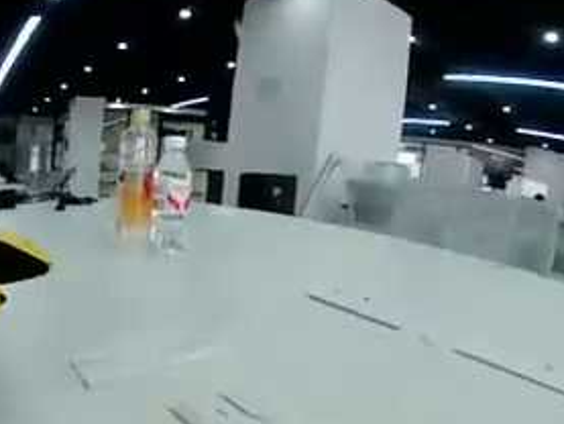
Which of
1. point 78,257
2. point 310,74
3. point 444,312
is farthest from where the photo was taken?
point 310,74

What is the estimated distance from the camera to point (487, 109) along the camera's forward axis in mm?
5610

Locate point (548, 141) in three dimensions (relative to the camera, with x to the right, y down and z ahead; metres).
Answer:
(3.844, -1.289, 5.477)

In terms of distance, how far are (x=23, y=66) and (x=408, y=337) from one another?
618.1 cm

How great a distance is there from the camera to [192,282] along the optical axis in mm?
479

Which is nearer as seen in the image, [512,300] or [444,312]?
[444,312]

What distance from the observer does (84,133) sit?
5771 mm

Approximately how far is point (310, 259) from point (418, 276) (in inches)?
6.69

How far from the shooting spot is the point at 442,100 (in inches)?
224.79

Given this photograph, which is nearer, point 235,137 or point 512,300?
point 512,300

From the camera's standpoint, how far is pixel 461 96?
18.244 ft

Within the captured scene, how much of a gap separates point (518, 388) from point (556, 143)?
6611 millimetres

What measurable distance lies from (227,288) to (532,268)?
853mm

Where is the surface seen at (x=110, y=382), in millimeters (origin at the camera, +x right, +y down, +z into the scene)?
(-106, 97, 231)

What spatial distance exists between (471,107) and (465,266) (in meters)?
5.678

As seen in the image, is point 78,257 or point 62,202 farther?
point 62,202

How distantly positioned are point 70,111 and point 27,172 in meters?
1.081

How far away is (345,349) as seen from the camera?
312 millimetres

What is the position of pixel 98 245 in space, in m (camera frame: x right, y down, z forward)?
(-0.305, 0.042, 0.674)

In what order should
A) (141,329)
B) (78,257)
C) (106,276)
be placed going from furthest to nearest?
(78,257)
(106,276)
(141,329)

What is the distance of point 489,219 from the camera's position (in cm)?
106.0

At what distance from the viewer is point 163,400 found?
0.216 meters

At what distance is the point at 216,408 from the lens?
211 mm
